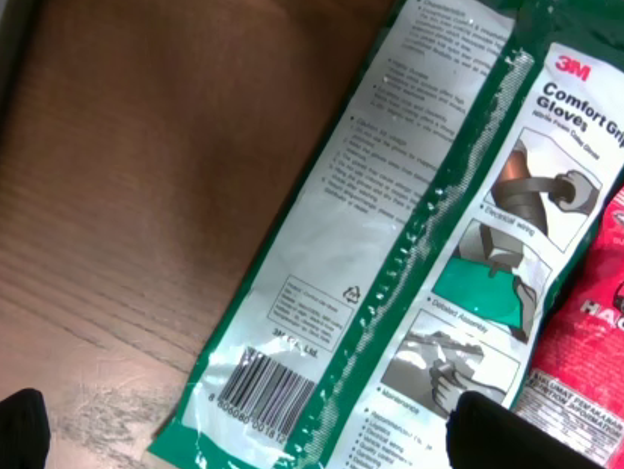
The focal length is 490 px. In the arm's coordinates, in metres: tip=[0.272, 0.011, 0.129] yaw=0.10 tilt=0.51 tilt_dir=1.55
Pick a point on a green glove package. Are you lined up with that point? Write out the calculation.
Green glove package: at (518, 83)
Spot straight below the gripper: (219, 335)
Error right in the picture: about 0.134 m
Error up in the picture: about 0.115 m
Picture right, in the arm's axes = (cos(yaw), sin(yaw)) = (cos(0.10), sin(0.10)) = (0.995, 0.100)
Picture up, in the arm's axes = (-sin(yaw), cos(yaw)) = (-0.100, 0.995)
Move = error right * picture right + error up * picture up = 0.134 * (0.995, 0.100) + 0.115 * (-0.100, 0.995) = (0.122, 0.128) m
Goal = tip + move = (0.272, 0.011) + (0.122, 0.128) = (0.394, 0.139) m
Distance to move = sqrt(0.122^2 + 0.128^2) = 0.177 m
Lined up (within 0.02 m)? 0.177 >= 0.02, so no
